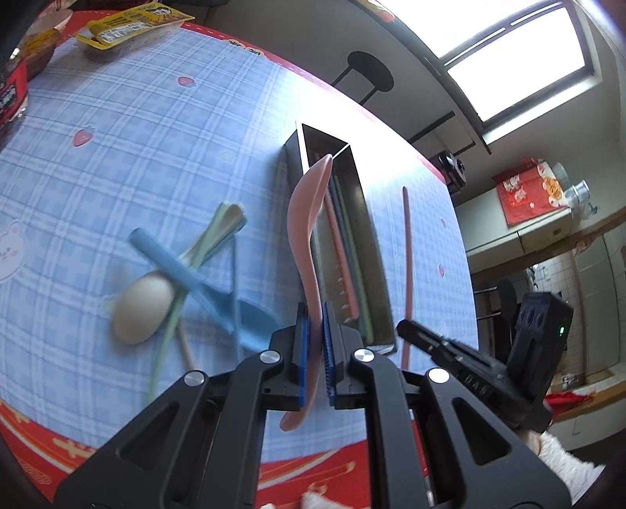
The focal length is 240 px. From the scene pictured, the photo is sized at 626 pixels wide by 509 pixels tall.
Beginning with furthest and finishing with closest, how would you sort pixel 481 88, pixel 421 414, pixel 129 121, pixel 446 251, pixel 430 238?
pixel 481 88 → pixel 446 251 → pixel 430 238 → pixel 129 121 → pixel 421 414

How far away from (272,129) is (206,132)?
0.321 ft

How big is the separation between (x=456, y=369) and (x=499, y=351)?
352.3 centimetres

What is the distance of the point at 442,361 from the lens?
0.522ft

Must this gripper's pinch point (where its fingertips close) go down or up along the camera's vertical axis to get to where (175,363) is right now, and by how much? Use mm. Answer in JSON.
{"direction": "down", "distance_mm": 53}

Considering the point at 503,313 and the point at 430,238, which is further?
the point at 503,313

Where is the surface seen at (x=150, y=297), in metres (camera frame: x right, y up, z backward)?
(-0.113, -0.032, -0.138)

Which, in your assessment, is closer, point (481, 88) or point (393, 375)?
point (393, 375)

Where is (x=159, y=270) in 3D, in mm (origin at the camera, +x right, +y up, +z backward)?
(-112, -14, -150)

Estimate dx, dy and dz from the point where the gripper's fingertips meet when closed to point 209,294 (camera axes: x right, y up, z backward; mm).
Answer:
(-78, 2, -38)

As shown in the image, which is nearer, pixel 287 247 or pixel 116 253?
pixel 116 253

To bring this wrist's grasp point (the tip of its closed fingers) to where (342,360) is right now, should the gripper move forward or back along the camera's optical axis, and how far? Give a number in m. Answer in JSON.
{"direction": "back", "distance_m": 0.056}

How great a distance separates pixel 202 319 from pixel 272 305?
0.07 metres

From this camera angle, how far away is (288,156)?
29.0 centimetres

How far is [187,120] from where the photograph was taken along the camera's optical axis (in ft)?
0.73

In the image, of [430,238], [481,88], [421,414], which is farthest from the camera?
[481,88]

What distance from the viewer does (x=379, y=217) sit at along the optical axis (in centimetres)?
37.2

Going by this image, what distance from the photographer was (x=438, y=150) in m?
1.45

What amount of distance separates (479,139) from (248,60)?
5.472 ft

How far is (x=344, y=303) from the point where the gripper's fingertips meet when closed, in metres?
0.15

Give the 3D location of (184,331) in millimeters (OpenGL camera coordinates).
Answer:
(-102, -63, -165)

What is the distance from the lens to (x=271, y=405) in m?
0.06

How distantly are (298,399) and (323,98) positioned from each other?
496 millimetres

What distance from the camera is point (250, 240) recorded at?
8.97 inches

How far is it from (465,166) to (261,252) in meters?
1.92

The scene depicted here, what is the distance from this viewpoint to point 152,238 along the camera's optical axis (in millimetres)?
146

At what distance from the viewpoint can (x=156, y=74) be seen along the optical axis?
208mm
